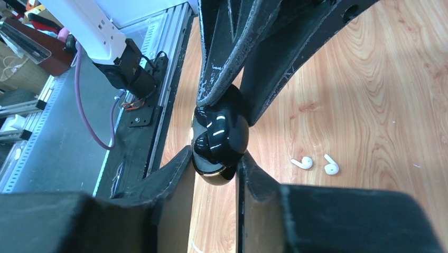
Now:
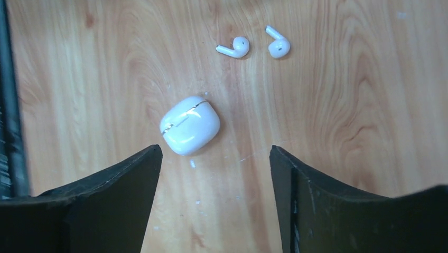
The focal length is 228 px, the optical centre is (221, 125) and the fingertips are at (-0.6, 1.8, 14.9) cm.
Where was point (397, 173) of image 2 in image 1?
out of view
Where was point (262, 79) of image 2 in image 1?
[318, 185]
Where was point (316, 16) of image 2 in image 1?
[358, 154]
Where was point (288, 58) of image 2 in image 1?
[337, 176]
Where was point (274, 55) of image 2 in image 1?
[328, 172]
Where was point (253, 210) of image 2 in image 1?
out of view
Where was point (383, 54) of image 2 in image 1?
[404, 187]
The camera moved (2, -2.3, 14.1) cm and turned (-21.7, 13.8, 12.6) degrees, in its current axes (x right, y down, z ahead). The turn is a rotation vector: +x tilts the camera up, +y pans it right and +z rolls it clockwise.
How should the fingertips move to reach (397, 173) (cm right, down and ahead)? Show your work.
Same point in image 1: out of view, so can't triangulate
Depth ≈ 18.3 cm
Right of the camera ≈ 14.3 cm
Down from the camera ≈ 3.9 cm
From the fingertips = (right, down, depth) - fingertips = (14.3, 3.9, 18.3) - (-0.6, 1.8, 14.9) = (14.9, 2.1, 3.4) cm
Between the fingers? no
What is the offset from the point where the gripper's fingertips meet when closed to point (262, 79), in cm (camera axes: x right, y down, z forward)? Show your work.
Same point in image 1: (318, 185)
Lens distortion: small
With the camera's turn undone = (318, 185) rotated by (21.7, -13.8, -12.6) degrees = (258, 81)
Disparity in x = 258 - 262 = -4 px, too small to triangulate
Depth ≈ 20.8 cm
Right of the camera = (x - centre x) · depth / focal length = (262 - 221) · 20.8 / 228 = 3.7 cm
Down from the camera = (y - centre y) · depth / focal length = (79 - 125) · 20.8 / 228 = -4.2 cm
From the fingertips = (right, down, depth) - fingertips = (3.7, -4.2, 20.8) - (-0.6, 1.8, 14.9) = (4.3, -6.0, 5.9) cm
Between the fingers? no
